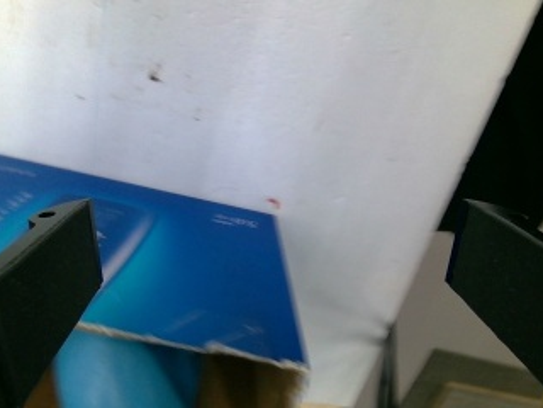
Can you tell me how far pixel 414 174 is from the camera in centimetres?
31.5

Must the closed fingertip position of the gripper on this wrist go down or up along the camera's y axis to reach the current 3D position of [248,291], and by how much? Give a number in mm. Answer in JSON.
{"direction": "down", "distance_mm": 40}

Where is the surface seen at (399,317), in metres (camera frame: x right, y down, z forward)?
(0.127, 0.113, 0.380)

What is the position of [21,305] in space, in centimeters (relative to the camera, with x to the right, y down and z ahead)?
(-4.5, 1.8, 6.2)

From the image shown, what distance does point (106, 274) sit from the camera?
0.178 meters

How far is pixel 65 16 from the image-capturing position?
0.243 m

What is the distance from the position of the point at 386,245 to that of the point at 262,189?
4.94 inches

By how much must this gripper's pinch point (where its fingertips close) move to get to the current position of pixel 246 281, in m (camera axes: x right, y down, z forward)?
(-0.014, 0.037, 0.096)

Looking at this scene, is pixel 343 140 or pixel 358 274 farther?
pixel 358 274

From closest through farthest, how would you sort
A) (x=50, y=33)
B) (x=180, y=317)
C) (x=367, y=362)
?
(x=180, y=317) < (x=50, y=33) < (x=367, y=362)

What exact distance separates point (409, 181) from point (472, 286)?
23.4cm

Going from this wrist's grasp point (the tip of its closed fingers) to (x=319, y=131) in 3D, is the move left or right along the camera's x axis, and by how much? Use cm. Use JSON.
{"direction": "right", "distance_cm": 3.7}

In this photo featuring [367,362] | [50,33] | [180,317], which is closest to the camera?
[180,317]

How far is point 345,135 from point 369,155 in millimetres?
27

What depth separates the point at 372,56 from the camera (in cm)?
27.5

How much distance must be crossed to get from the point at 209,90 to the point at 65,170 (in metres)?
0.130

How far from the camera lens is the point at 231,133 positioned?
286mm

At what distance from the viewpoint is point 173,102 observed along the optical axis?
0.273m

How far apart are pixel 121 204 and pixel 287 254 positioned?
5.97 inches

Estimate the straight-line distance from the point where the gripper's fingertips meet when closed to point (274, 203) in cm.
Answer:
19.9

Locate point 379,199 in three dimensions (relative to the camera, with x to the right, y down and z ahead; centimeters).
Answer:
(9.1, -0.4, 32.1)

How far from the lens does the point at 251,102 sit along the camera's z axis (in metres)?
0.279

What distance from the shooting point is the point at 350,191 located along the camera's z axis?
12.43 inches

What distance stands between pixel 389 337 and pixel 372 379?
0.060 metres

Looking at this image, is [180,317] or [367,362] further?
[367,362]

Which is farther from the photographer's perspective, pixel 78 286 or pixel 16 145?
pixel 16 145

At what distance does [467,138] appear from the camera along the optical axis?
12.10 inches
